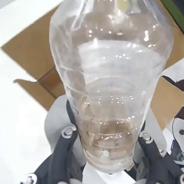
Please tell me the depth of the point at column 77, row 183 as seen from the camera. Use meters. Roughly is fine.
0.06
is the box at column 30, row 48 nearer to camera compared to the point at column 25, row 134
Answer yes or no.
yes
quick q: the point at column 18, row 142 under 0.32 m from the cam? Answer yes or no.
no
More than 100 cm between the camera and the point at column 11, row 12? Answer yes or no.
no
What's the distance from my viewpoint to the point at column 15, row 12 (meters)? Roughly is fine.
0.53
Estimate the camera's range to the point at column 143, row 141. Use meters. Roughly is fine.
0.08
